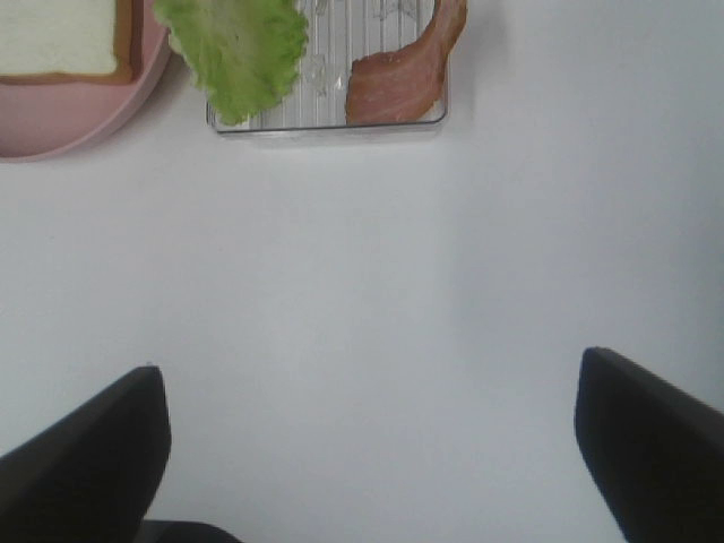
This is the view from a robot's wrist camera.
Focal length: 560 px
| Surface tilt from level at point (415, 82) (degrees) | 59 degrees |
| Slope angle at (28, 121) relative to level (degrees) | 21 degrees |
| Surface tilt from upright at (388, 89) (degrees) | 80 degrees |
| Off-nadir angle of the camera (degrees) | 8 degrees |
